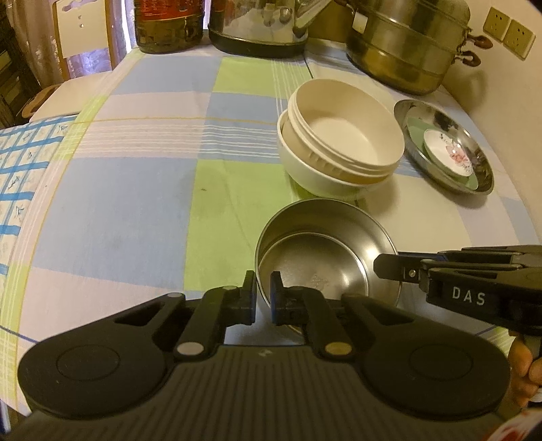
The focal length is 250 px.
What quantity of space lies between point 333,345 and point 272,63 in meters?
0.499

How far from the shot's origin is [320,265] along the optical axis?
0.683 feet

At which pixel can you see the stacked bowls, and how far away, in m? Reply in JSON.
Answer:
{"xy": [342, 135], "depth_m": 0.270}

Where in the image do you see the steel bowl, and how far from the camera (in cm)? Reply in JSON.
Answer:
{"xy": [325, 251], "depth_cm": 21.1}

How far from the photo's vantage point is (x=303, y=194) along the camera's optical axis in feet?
0.876

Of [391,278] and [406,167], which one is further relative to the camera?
[406,167]

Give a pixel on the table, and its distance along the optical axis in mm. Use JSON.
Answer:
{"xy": [118, 210], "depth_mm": 225}

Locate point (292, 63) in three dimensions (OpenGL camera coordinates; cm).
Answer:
(5.5, 30.3, -44.5)

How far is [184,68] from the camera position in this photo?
39.1cm

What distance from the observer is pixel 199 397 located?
0.042m

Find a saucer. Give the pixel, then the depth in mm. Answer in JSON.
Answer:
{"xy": [446, 152], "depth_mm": 343}

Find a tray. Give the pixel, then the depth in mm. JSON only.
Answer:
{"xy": [480, 183], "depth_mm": 297}

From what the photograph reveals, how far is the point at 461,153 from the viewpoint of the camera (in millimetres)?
330

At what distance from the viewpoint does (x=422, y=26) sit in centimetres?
31.0

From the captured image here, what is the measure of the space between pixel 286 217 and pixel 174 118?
22.2 cm

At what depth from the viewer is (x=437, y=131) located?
0.342 meters

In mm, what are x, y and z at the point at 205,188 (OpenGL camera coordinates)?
(-61, 26, -254)

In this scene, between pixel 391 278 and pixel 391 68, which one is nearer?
pixel 391 278

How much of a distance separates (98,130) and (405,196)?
0.419m

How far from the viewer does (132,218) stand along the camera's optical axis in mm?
224

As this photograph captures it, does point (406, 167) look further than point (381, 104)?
Yes

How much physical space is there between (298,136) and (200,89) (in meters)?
0.244
